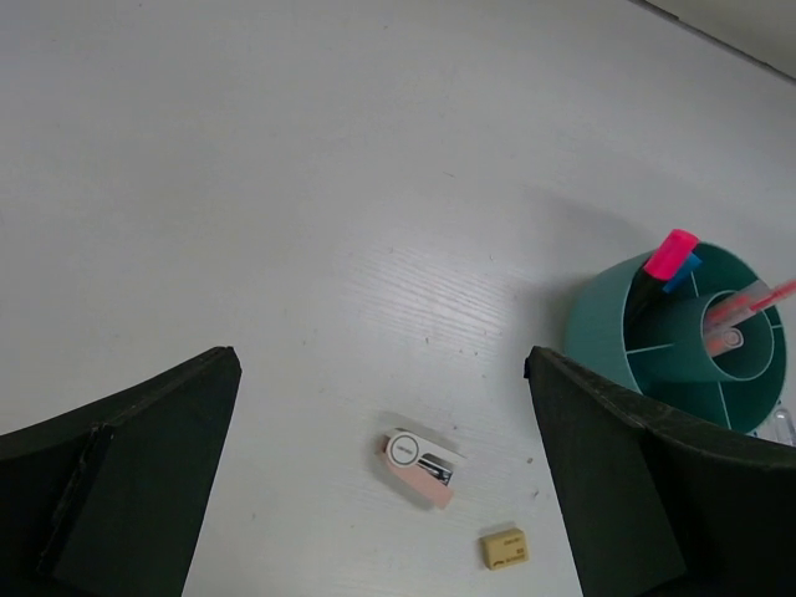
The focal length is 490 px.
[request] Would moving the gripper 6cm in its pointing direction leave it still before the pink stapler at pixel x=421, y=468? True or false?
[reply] false
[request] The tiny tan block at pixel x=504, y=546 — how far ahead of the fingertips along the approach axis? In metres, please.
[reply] 0.008m
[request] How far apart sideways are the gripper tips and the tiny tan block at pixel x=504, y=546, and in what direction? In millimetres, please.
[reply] right by 85mm
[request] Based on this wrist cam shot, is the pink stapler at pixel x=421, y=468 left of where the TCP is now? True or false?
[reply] false
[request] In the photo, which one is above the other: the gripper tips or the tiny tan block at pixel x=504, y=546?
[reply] the gripper tips
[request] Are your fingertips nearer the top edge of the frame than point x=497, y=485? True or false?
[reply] true
